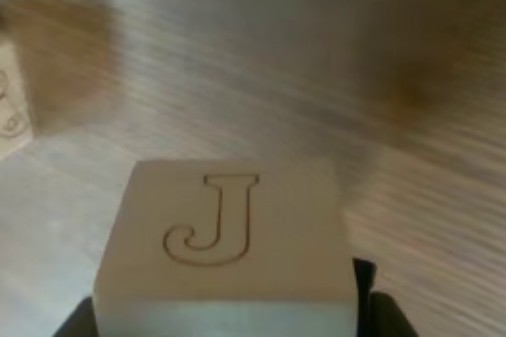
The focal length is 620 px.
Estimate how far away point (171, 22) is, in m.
0.118
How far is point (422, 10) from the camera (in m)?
0.091
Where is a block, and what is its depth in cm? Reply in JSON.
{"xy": [227, 280], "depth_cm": 6.9}
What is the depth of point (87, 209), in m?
0.160
